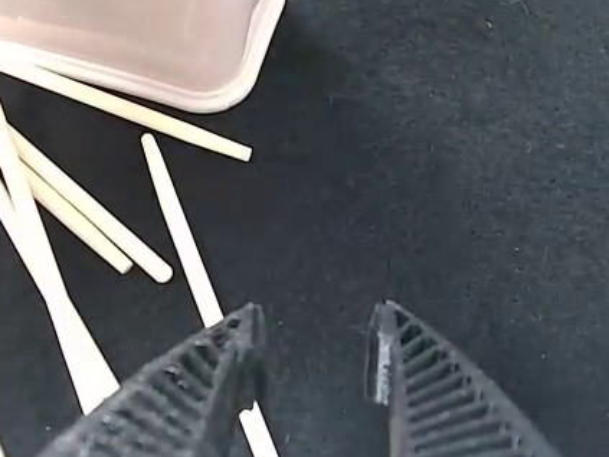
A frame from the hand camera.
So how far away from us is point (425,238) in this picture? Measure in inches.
7.9 inches
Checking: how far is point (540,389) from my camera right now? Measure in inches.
7.2 inches
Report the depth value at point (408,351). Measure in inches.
4.6 inches
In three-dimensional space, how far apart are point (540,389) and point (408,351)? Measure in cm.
8.5 centimetres
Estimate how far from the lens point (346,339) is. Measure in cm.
18.5 centimetres
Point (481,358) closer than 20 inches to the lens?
yep
